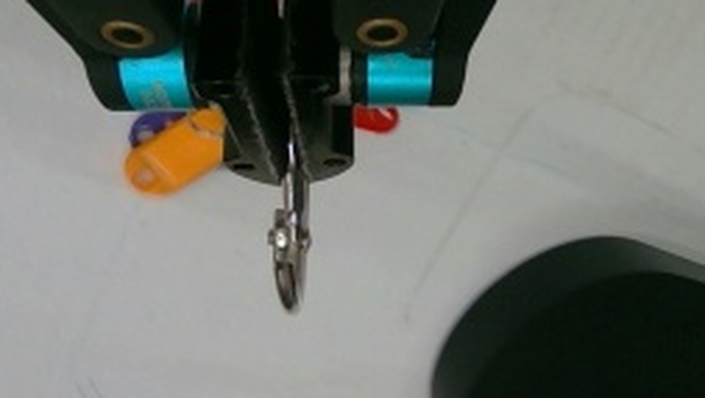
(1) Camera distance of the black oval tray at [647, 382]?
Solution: About 36.7 cm.
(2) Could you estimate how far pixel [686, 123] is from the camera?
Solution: About 27.9 cm.
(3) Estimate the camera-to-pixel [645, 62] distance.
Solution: About 25.6 cm.
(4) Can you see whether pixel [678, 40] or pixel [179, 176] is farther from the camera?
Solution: Pixel [678, 40].
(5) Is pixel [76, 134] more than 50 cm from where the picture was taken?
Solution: No.
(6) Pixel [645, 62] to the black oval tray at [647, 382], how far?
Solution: About 20.7 cm.
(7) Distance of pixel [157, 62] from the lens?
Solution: About 7.9 cm.
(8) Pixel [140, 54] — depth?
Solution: About 7.3 cm.
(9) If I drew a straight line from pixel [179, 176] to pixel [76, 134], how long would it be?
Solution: About 3.8 cm.
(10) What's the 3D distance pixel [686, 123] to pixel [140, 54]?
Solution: About 27.6 cm.
